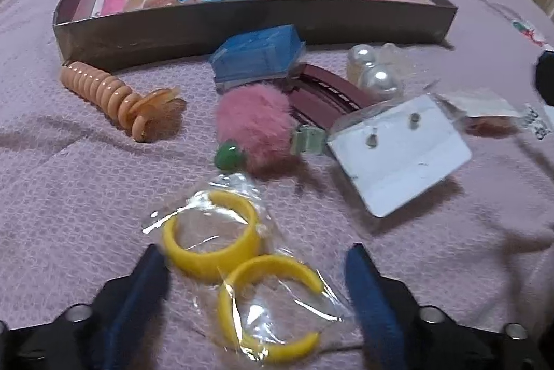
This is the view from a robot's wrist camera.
Give your best guess for how wide the pink pompom is.
a. 3.2 cm b. 2.1 cm c. 1.3 cm
a
